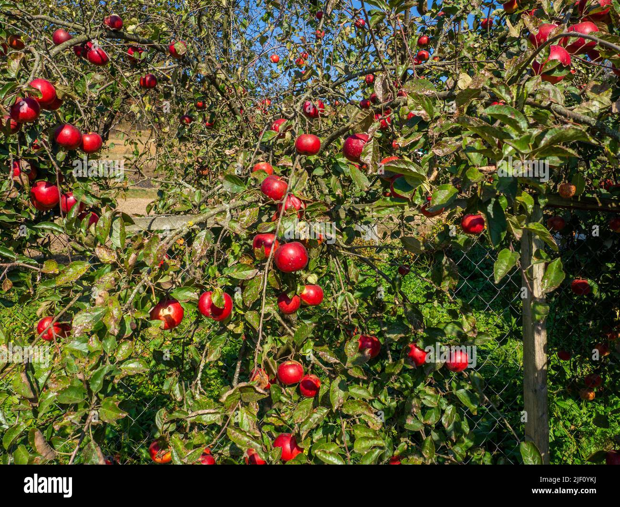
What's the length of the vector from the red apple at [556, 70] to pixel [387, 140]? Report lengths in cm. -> 38.9 centimeters
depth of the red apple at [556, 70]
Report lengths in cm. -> 109.4 centimeters
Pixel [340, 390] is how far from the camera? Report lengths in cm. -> 119.4 centimeters
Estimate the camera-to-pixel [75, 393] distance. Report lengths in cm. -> 102.9 centimeters
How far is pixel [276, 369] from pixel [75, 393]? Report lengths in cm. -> 40.9 centimeters
